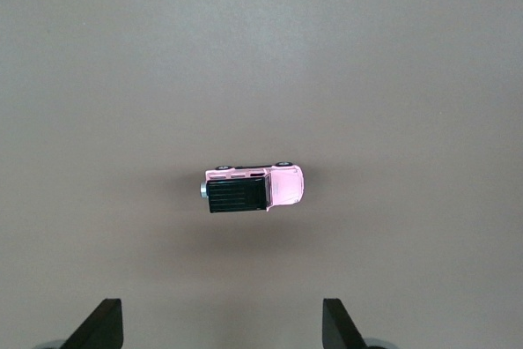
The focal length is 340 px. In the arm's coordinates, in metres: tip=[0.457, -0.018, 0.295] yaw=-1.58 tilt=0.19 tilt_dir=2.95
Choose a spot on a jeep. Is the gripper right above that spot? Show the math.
Jeep: at (253, 188)
Spot straight below the gripper: (244, 161)
Gap right in the picture ≈ 0.011 m
Gap up in the picture ≈ -0.021 m
Picture right, in the arm's axes = (cos(yaw), sin(yaw)) = (cos(-1.58), sin(-1.58)) = (-0.009, -1.000)
Picture up, in the arm's axes = (-sin(yaw), cos(yaw)) = (1.000, -0.009)
Move = gap right × picture right + gap up × picture up = 0.011 × (-0.009, -1.000) + (-0.021) × (1.000, -0.009) = (-0.021, -0.011) m
New position = tip + move = (0.457, -0.018) + (-0.021, -0.011) = (0.436, -0.029) m
Length of the move = √((-0.021)² + (-0.011)²) = 0.024 m
Lined up (within 0.02 m)? 0.024 ≥ 0.02, so no
